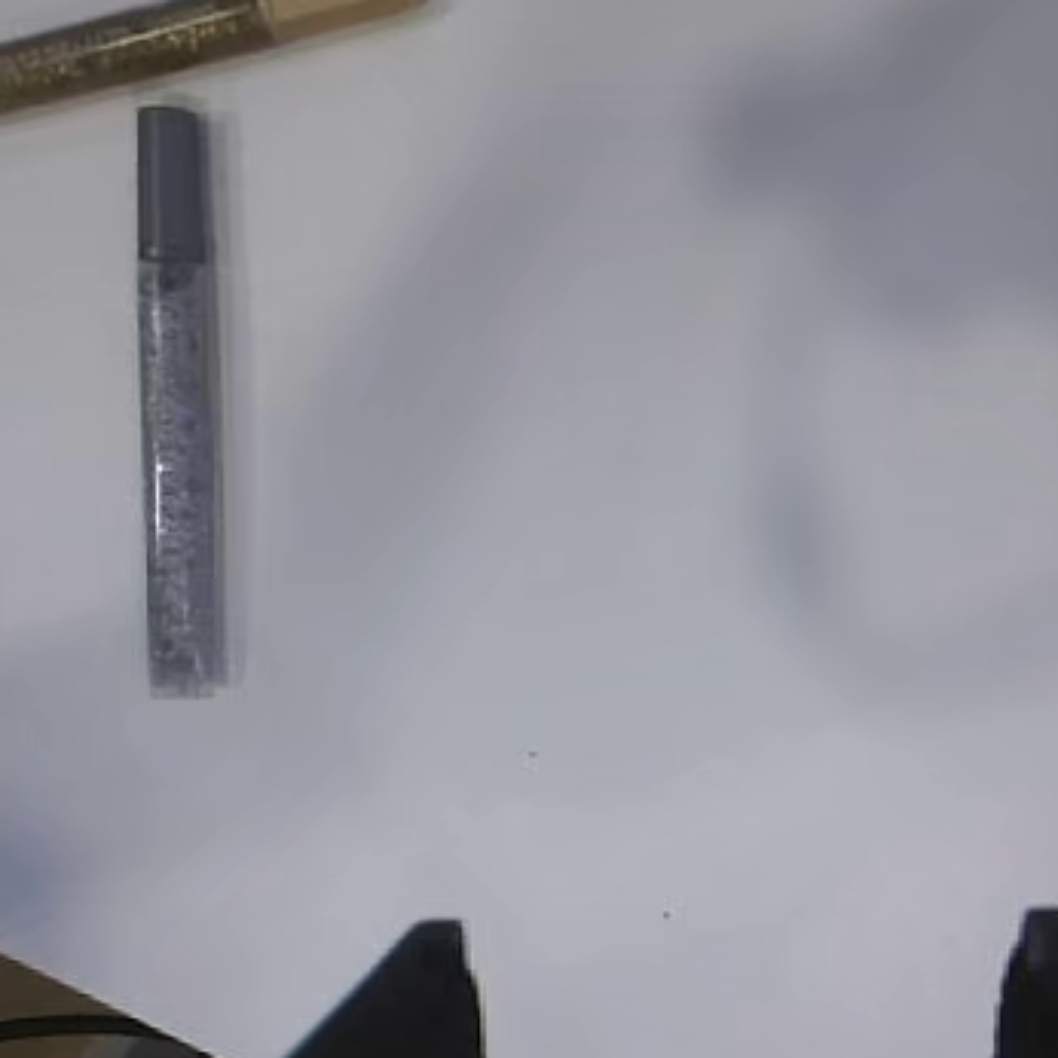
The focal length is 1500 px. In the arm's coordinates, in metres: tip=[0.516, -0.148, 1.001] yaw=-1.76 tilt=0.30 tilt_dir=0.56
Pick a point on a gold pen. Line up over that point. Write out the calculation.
Gold pen: at (151, 47)
Going straight down, the gripper lands at: (910, 562)
Error right in the picture ≈ -0.166 m
Error up in the picture ≈ 0.109 m
Picture right, in the arm's axes = (cos(yaw), sin(yaw)) = (cos(-1.76), sin(-1.76)) = (-0.188, -0.982)
Picture up, in the arm's axes = (-sin(yaw), cos(yaw)) = (0.982, -0.188)
Move = error right × picture right + error up × picture up = -0.166 × (-0.188, -0.982) + 0.109 × (0.982, -0.188) = (0.138, 0.143) m
New position = tip + move = (0.516, -0.148) + (0.138, 0.143) = (0.654, -0.005) m
Length of the move = √(0.138² + 0.143²) = 0.199 m
Lined up to begin with (within 0.02 m)? 0.199 ≥ 0.02, so no
